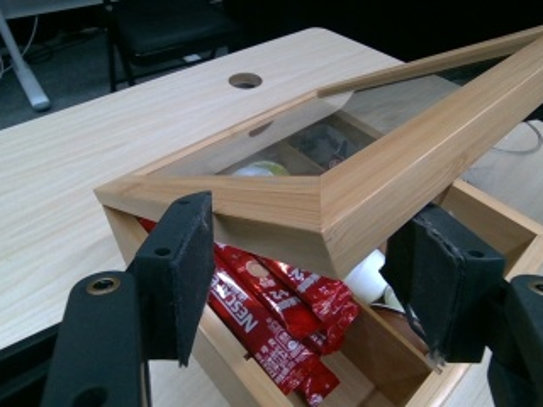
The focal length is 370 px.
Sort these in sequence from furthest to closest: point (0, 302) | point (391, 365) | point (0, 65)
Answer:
1. point (0, 65)
2. point (0, 302)
3. point (391, 365)

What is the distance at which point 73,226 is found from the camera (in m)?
0.336

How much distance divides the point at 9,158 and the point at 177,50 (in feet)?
2.858

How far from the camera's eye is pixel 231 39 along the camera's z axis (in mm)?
1239

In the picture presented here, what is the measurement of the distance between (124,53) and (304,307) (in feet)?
3.775

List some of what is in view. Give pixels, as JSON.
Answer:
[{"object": "glass-paned wooden lid", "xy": [386, 160]}]

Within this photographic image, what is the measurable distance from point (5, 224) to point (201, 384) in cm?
23.7

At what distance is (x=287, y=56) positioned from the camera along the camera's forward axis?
60.6 centimetres

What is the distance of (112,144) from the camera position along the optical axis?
42.2 cm

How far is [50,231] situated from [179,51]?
974mm

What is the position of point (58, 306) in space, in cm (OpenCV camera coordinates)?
(-16.4, 7.9, 28.2)

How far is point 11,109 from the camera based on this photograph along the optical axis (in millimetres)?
1555

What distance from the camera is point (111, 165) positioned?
0.397m

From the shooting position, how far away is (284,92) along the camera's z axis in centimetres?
52.3

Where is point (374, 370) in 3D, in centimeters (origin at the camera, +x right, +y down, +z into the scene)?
(6.6, 10.7, 23.5)

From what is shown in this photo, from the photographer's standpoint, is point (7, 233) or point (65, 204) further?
point (65, 204)

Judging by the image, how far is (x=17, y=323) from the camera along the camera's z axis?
0.270 metres

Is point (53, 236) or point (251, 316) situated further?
point (53, 236)
